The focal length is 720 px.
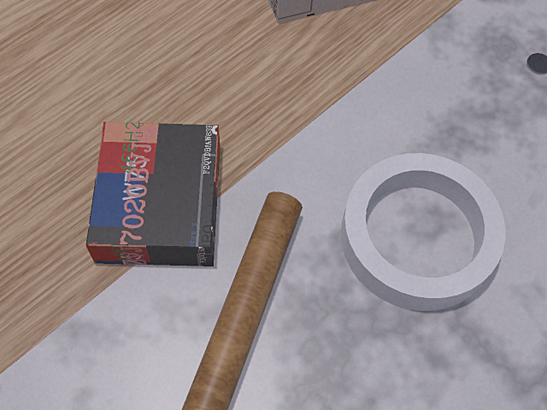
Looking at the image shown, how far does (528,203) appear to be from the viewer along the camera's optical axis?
0.50 metres

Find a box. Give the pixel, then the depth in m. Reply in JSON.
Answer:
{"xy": [155, 195], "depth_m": 0.456}

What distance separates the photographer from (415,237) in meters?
0.48

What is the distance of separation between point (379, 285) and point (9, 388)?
23.0 cm

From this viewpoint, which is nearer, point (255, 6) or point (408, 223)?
point (408, 223)

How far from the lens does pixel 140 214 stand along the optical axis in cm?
45.0

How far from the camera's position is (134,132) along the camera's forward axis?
1.565 ft

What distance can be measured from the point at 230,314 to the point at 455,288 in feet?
0.45

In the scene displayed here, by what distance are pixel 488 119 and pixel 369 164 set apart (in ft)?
0.32

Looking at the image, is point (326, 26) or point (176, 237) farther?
point (326, 26)

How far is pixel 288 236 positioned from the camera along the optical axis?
1.506 feet

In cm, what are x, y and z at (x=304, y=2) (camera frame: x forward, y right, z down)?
(54.9, 2.4, -15.3)

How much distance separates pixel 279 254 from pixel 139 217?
3.55 inches

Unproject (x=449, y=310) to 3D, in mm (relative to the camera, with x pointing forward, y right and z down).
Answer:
(460, 112, 67)

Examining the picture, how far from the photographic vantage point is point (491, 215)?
0.47 meters

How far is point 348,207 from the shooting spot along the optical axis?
0.46 m

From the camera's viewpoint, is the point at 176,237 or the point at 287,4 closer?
the point at 176,237

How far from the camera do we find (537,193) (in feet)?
1.64
